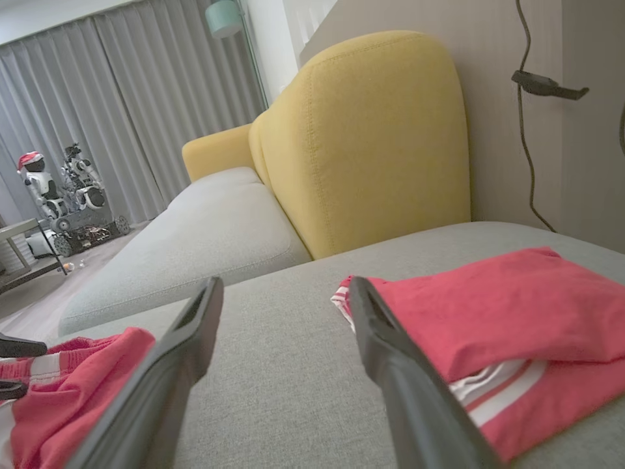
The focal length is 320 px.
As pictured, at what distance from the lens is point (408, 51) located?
21.97 inches

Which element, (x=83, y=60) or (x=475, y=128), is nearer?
(x=475, y=128)

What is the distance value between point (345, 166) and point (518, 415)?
0.46 metres

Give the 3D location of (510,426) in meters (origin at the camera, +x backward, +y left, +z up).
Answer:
(-0.171, -0.107, -0.103)

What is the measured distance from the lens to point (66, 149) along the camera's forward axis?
301.0cm

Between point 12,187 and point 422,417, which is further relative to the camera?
point 12,187

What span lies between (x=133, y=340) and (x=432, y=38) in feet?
2.08

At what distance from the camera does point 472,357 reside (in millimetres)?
195

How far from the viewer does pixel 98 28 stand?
3096 millimetres

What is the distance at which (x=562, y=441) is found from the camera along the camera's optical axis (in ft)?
0.57

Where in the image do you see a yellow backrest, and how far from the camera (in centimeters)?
(374, 144), 56.9 centimeters

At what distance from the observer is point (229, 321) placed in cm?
34.8

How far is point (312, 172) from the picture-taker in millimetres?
588

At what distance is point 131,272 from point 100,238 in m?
2.83

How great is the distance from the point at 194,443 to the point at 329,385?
0.10m

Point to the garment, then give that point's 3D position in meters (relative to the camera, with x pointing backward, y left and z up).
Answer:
[61, 385], at (-0.186, 0.164, -0.098)

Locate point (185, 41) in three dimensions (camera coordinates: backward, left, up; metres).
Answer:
(-3.304, 1.304, 1.977)

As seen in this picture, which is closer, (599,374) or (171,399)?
(171,399)

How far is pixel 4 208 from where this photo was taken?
3.03 meters
